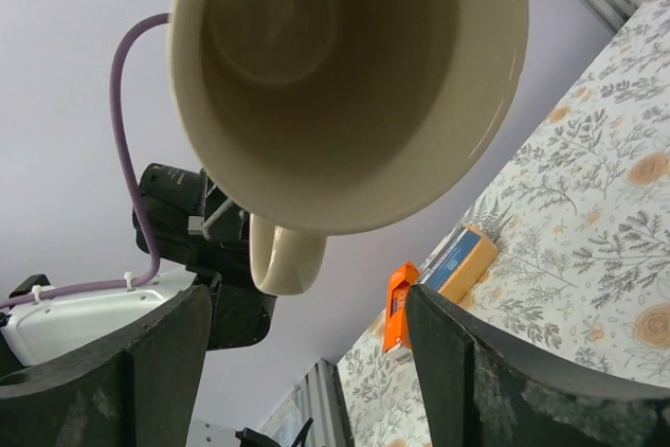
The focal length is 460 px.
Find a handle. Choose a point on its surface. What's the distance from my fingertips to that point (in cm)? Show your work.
Where the fingertips would meet: pixel (307, 294), depth ~ 14.9 cm
Handle: pixel (285, 249), depth ~ 16.3 cm
Forward = object depth - fingertip depth = 16.3 - 14.9 = 1.4 cm
Right of the fingertips ~ -0.8 cm
Down from the fingertips ~ -1.4 cm
Distance = sqrt(forward**2 + right**2 + down**2) = sqrt(1.4**2 + (-0.8)**2 + (-1.4)**2) = 2.1 cm
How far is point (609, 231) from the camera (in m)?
0.45
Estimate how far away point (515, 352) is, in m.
0.09
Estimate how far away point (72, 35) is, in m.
0.65
